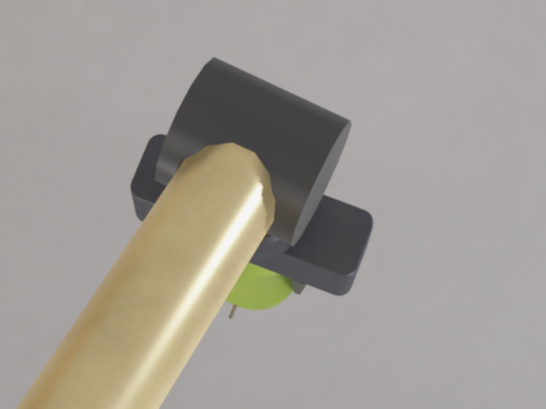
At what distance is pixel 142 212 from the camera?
1147 millimetres

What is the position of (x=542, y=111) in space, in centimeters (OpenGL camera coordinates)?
(36.8, 12.8, -260.2)

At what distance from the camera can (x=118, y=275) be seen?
0.911 m

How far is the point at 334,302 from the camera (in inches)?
99.42

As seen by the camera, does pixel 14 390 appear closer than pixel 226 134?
No

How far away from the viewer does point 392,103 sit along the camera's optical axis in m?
2.603

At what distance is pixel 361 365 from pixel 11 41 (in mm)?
658

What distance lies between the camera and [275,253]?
109.8 centimetres

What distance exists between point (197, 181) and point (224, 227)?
30 millimetres

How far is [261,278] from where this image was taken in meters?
1.266

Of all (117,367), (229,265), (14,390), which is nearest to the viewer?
(117,367)

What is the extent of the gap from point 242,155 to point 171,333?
113 millimetres

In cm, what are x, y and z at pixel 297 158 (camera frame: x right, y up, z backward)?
(1.2, 2.4, -96.4)

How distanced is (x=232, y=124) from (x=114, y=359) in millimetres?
156

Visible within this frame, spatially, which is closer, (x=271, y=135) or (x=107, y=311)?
(x=107, y=311)

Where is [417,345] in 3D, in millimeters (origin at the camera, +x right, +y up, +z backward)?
(191, -186, -2511)

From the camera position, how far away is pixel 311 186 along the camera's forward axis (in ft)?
3.157

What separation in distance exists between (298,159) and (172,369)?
0.135 m

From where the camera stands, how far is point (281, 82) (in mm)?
2610

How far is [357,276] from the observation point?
8.319 feet

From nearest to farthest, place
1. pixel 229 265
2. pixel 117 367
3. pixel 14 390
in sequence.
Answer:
pixel 117 367, pixel 229 265, pixel 14 390

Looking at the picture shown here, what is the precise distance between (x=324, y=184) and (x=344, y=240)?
10.3 cm

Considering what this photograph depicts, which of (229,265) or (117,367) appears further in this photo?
(229,265)
